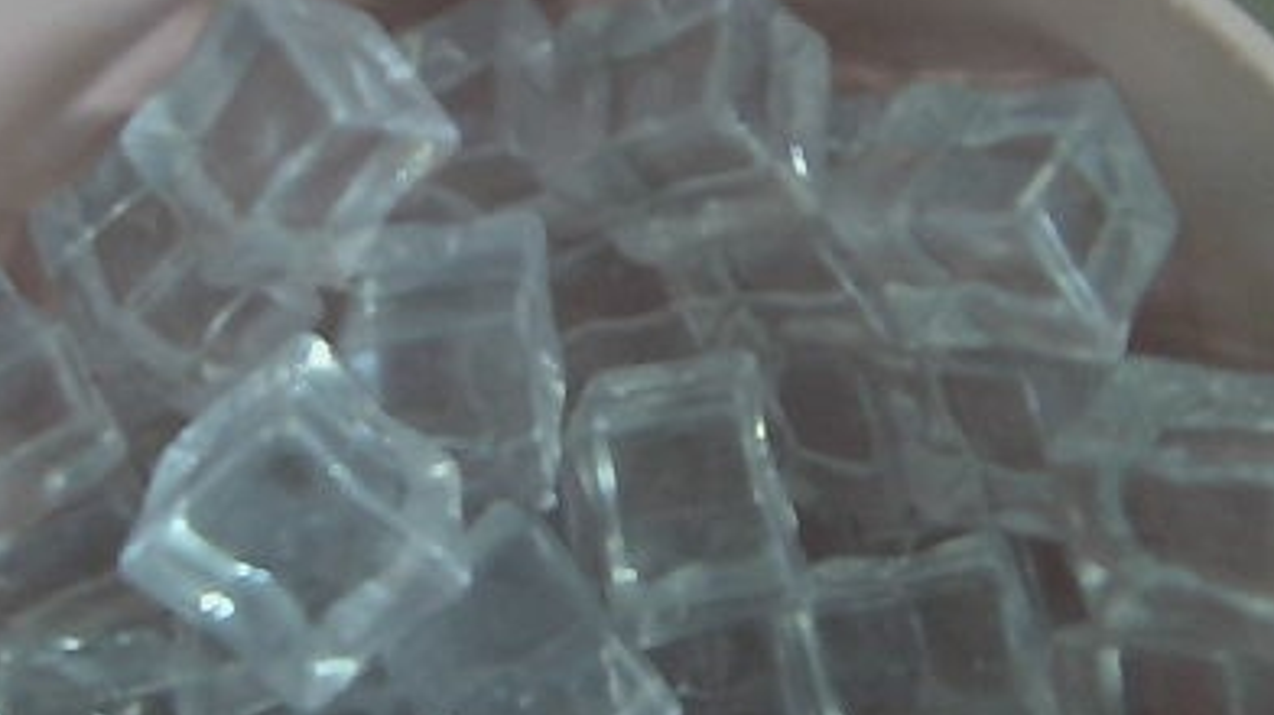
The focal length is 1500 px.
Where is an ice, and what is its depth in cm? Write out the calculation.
Pixel: (294, 531)
Opposite edges: (188, 426), (407, 625)
Apparent size = sqrt((407 - 188)**2 + (625 - 426)**2) = 296 px
True size ~ 3.0 cm
Depth = focal length * true size / apparent size = 1500 * 3.0 / 296 = 15.2 cm
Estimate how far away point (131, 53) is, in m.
0.148
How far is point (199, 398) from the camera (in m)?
0.159
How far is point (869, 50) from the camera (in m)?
0.152
